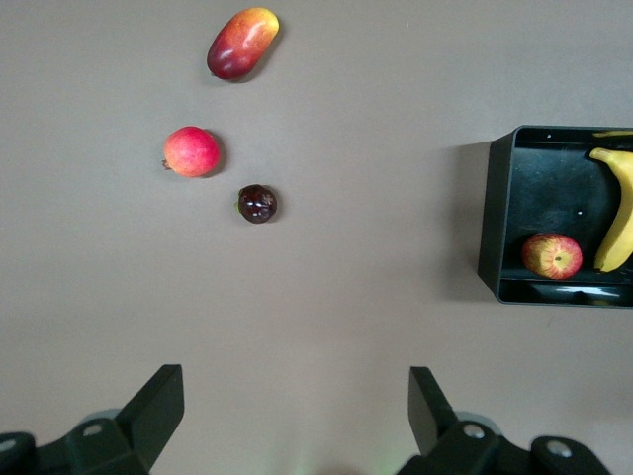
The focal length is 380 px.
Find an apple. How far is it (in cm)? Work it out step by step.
Position in the image: (551, 255)
Opposite edges: (552, 234), (552, 279)
Size in pixels = 279 − 234 = 45 px
Real size ≈ 6.7 cm
Depth = focal length × real size ÷ size in pixels = 380 × 6.7 ÷ 45 = 56.6 cm
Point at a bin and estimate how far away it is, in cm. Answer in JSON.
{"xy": [502, 202], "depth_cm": 51.6}
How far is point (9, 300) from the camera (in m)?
0.681
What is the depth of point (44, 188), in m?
0.643
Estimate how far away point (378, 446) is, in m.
0.689
